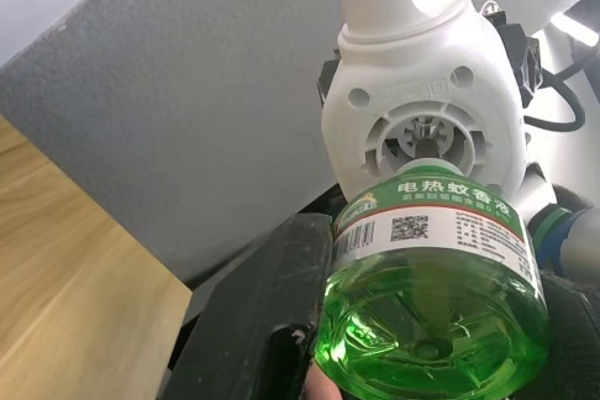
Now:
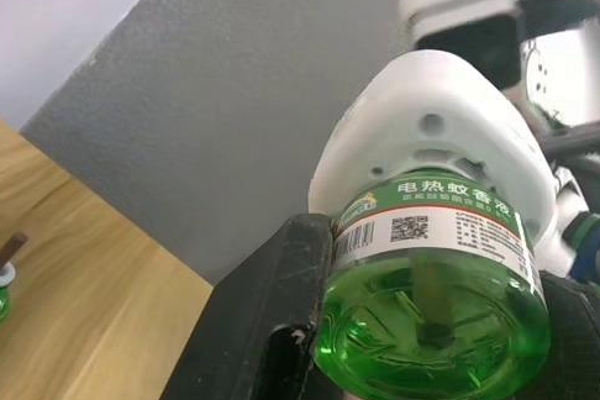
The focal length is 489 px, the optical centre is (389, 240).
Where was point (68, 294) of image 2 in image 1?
[9, 262]
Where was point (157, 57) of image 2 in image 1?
[133, 31]
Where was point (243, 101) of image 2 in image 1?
[220, 87]
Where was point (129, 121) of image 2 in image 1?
[96, 94]
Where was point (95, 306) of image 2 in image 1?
[39, 278]
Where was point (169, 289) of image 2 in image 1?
[123, 269]
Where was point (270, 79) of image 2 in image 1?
[250, 67]
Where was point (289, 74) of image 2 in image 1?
[270, 64]
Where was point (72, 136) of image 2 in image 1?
[32, 103]
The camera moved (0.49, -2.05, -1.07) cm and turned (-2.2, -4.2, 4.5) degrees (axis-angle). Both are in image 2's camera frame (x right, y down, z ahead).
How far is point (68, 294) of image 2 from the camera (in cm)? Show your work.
Match in image 1: (9, 262)
Lens distortion: small
Corrected for the turn = (9, 262) rotated by (2.2, 4.2, -4.5) degrees = (66, 269)
Disparity in y = 269 - 294 = -25 px
Pixels from centre = 269 - 240 = 29 px
Depth = (focal length * move down - pixels from centre * move ahead) / disparity = (489 * (-2.05) - 29 * (-1.07)) / (-25) = (-1002.45 - (-31.03)) / (-25) = -971.42 / (-25) = 38.9 cm
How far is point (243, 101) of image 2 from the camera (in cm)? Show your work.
Match in image 1: (220, 87)
Lens distortion: small
Corrected for the turn = (220, 87) rotated by (2.2, 4.2, -4.5) degrees = (245, 82)
Disparity in y = 82 - 101 = -19 px
Pixels from centre = 82 - 240 = -158 px
Depth = (focal length * move down - pixels from centre * move ahead) / disparity = (489 * (-2.05) - (-158) * (-1.07)) / (-19) = (-1002.45 - 169.06) / (-19) = -1171.51 / (-19) = 61.7 cm
